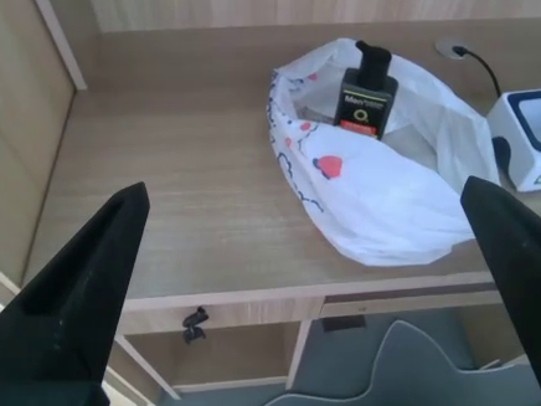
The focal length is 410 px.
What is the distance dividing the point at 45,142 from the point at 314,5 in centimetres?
46.2

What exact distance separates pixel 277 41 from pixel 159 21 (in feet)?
0.636

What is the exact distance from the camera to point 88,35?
601mm

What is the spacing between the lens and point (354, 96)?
0.464 m

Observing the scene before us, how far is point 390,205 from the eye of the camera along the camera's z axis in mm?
375

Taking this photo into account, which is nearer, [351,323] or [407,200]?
[407,200]

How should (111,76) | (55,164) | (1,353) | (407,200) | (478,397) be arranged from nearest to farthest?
(1,353) < (407,200) < (55,164) < (111,76) < (478,397)

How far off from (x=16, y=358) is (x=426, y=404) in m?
1.130

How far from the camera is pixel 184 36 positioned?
26.18 inches

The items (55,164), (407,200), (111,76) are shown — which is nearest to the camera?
(407,200)

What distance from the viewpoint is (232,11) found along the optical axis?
2.168 ft

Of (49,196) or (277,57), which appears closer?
(49,196)

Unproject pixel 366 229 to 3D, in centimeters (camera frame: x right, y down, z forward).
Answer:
(9.3, 2.6, 39.1)

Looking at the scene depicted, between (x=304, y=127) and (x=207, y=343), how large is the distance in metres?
0.698

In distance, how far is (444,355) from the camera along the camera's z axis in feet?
3.498

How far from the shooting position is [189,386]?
907 mm

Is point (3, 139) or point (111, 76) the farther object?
point (111, 76)

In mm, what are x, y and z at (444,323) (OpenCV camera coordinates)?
(483, 335, 1114)

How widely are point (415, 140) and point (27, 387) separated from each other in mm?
543

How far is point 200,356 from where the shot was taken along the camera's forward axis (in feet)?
3.043

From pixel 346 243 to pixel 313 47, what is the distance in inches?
15.16

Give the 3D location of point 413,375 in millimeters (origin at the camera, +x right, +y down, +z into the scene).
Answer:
(372, 448, 1037)

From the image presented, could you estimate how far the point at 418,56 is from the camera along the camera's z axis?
0.655m
